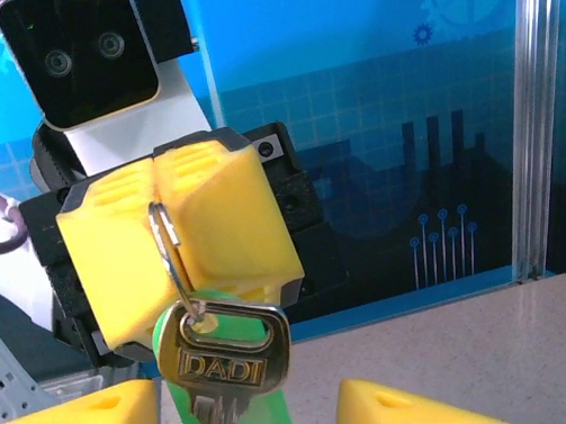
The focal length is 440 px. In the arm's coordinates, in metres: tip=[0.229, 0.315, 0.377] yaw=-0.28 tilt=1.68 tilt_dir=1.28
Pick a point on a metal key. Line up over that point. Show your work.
Metal key: at (222, 373)
Going straight down, the gripper lands at: (246, 402)
Gap right in the picture ≈ -0.002 m
Gap up in the picture ≈ -0.008 m, ignoring height (the point only appears above the landing spot because of the viewpoint)
Picture right, in the arm's axes = (cos(yaw), sin(yaw)) = (cos(-0.28), sin(-0.28)) = (0.961, -0.276)
Picture up, in the arm's axes = (-sin(yaw), cos(yaw)) = (0.276, 0.961)
Move = gap right * picture right + gap up * picture up = -0.002 * (0.961, -0.276) + (-0.008) * (0.276, 0.961) = (-0.004, -0.007) m
Target = tip + move = (0.229, 0.315) + (-0.004, -0.007) = (0.225, 0.308) m
Length of the move = sqrt((-0.004)^2 + (-0.007)^2) = 0.008 m
Lined up to begin with (within 0.02 m)? 0.008 < 0.02, so yes
